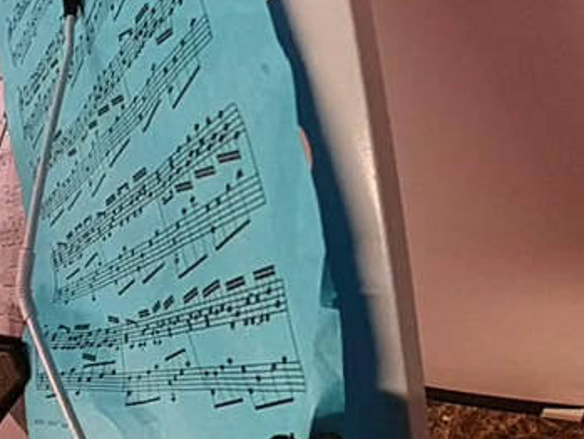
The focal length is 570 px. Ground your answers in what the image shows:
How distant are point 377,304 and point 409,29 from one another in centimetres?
46.3

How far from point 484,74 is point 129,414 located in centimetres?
42.7

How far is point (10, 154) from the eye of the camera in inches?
10.93

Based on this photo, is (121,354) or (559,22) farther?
(559,22)

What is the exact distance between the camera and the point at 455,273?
2.201ft

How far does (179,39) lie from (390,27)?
431mm

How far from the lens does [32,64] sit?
0.754 feet

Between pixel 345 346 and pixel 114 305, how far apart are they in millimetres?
102

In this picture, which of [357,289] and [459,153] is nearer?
[357,289]

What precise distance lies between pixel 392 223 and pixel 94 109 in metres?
0.12

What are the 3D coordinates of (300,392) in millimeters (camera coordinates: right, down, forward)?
(2, 35, 114)

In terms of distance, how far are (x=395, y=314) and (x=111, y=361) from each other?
121mm

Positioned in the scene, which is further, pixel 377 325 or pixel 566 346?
pixel 566 346

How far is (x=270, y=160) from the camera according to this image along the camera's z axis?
0.387 ft

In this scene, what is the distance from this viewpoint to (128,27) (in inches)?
6.26

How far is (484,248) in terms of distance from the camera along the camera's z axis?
0.61 meters

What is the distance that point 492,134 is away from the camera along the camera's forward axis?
517 mm

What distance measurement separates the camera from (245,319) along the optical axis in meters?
0.13

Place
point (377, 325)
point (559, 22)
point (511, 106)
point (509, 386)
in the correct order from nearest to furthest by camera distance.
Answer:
point (377, 325) → point (559, 22) → point (511, 106) → point (509, 386)

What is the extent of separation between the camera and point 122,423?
178 millimetres

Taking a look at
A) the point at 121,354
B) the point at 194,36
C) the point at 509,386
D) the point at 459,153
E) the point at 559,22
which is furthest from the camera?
the point at 509,386

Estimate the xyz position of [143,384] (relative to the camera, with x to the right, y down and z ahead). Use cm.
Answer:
(-4.6, 5.2, 17.0)

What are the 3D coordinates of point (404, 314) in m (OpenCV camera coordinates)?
(0.020, 0.017, 0.103)
